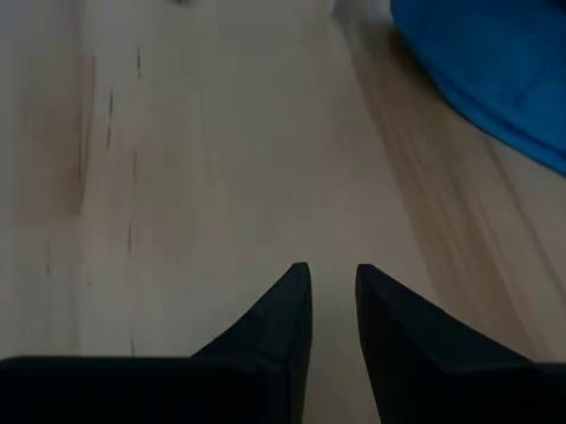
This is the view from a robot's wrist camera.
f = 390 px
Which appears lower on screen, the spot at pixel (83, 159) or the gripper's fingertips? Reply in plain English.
The gripper's fingertips are lower in the 2D image.
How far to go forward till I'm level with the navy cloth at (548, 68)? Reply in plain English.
The approach-axis offset between the TCP and the navy cloth at (548, 68) is 0.084 meters.
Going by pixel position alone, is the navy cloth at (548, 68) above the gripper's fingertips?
Yes.
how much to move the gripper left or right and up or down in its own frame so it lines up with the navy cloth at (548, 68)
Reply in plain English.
In the gripper's frame, pointing the fingers straight at the navy cloth at (548, 68) calls for a shift of 0.100 meters right and 0.057 meters up.
